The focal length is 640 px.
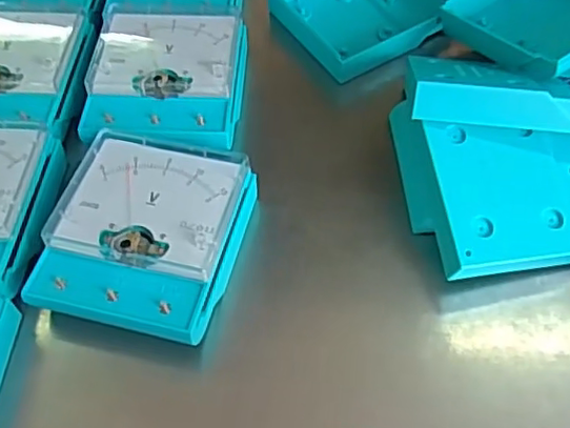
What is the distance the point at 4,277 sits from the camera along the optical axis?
0.357 metres

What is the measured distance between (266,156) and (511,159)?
15.6 centimetres

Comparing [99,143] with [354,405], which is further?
[99,143]

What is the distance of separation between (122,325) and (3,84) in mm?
204

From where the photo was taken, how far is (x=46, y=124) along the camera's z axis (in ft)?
1.353

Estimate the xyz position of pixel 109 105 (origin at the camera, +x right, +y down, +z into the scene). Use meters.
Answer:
(-0.116, -0.072, 0.418)

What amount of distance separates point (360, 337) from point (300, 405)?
50 millimetres

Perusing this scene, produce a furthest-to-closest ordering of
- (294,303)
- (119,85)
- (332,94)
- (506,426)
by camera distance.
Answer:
(332,94)
(119,85)
(294,303)
(506,426)

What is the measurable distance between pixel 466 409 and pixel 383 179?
151 mm

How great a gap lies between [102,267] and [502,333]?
224 millimetres

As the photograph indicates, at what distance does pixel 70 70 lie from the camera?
0.441 meters

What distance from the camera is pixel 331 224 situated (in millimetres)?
396

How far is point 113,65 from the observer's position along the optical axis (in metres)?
0.431

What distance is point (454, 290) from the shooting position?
1.222ft

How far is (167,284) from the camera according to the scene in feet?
1.132

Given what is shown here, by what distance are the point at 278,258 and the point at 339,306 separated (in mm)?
47

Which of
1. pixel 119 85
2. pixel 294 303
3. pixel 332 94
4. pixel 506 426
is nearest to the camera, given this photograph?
pixel 506 426

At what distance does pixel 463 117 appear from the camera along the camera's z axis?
37.4 centimetres

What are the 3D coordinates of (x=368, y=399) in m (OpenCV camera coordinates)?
(0.045, 0.100, 0.348)

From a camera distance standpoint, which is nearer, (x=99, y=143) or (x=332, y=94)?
(x=99, y=143)

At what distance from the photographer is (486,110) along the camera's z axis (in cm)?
37.2

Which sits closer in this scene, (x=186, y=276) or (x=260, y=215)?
(x=186, y=276)

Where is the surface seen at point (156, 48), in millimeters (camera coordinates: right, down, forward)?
(-90, -116, 442)
